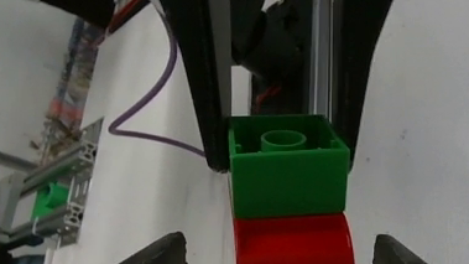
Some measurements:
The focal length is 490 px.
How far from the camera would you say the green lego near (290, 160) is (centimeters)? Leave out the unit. 12.6
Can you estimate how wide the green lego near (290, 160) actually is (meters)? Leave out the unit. 0.031
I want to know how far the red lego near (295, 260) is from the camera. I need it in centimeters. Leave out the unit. 12.7
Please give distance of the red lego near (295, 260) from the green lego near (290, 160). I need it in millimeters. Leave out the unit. 26
